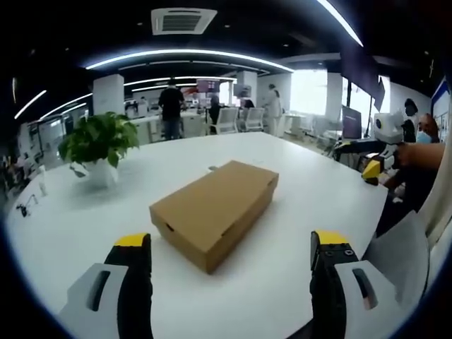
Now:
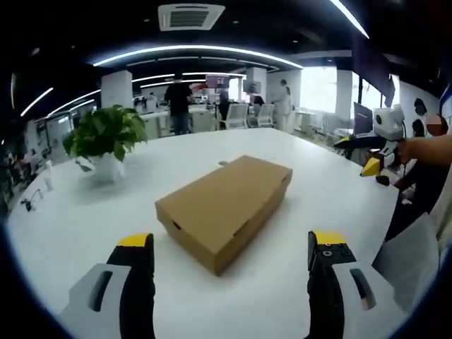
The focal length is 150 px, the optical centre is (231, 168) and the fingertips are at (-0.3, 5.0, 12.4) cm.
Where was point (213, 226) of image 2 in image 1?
[203, 228]
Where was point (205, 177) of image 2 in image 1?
[195, 182]
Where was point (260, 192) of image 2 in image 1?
[247, 195]
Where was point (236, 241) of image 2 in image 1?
[224, 241]
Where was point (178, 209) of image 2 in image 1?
[170, 213]
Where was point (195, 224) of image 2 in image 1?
[187, 227]
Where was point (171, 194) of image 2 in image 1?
[163, 199]
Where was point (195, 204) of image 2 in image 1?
[187, 208]
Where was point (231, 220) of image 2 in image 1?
[219, 222]
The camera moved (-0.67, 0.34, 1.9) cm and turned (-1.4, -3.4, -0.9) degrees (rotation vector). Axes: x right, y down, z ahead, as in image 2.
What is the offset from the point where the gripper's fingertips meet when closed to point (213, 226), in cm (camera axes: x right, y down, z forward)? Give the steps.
Match in image 1: (203, 228)
Lens distortion: small
Without the rotation = (203, 228) rotated by (1.4, 3.4, 0.9) degrees = (211, 223)
Disparity in y = 223 - 226 = -3 px, too small to triangulate
Depth ≈ 20.5 cm
Right of the camera ≈ -2.6 cm
Down from the camera ≈ 8.5 cm
From the fingertips = (right, down, depth) - fingertips = (-2.6, 8.5, 20.5) - (-0.3, 5.0, 12.4) = (-2.3, 3.5, 8.1) cm
Between the fingers? no
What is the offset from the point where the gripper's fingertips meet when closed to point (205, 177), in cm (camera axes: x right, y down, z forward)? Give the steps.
Match in image 1: (195, 182)
Lens distortion: small
Without the rotation = (195, 182) rotated by (1.4, 3.4, 0.9) degrees = (204, 178)
Disparity in x = 204 - 205 = -1 px, too small to triangulate
Depth ≈ 33.0 cm
Right of the camera = (x - centre x) · depth / focal length = (205 - 231) · 33.0 / 150 = -5.7 cm
Down from the camera = (y - centre y) · depth / focal length = (177 - 168) · 33.0 / 150 = 2.0 cm
From the fingertips = (right, down, depth) - fingertips = (-5.7, 2.0, 33.0) - (-0.3, 5.0, 12.4) = (-5.4, -3.0, 20.6) cm
Between the fingers? no
